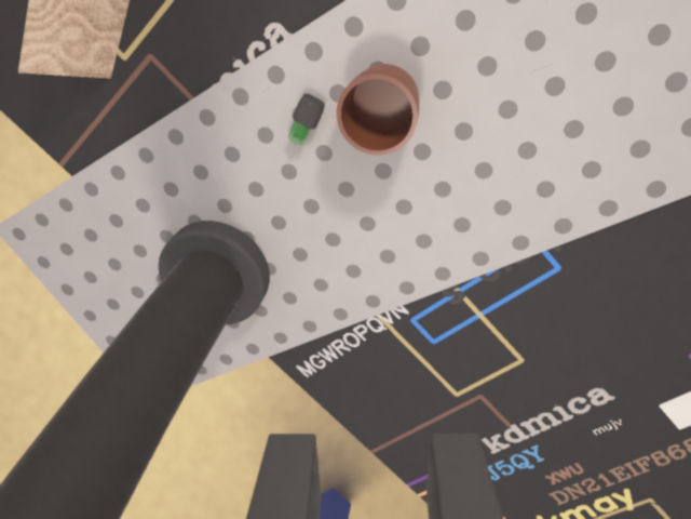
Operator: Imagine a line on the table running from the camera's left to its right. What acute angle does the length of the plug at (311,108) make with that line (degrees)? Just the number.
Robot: 64
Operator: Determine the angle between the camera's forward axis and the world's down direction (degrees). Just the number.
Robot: 32
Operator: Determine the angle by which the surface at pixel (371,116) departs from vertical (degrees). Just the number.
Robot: 90
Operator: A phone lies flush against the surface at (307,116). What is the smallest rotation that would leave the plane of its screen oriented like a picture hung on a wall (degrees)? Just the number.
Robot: 89
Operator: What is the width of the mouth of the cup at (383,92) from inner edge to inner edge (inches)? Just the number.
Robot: 1.8
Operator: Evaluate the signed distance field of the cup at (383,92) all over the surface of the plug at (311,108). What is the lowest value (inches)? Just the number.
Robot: 0.7
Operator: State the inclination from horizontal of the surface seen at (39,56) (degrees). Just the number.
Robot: 57
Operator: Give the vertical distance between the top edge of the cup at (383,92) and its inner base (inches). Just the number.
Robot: 1.4
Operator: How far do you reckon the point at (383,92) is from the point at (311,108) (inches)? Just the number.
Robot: 2.0
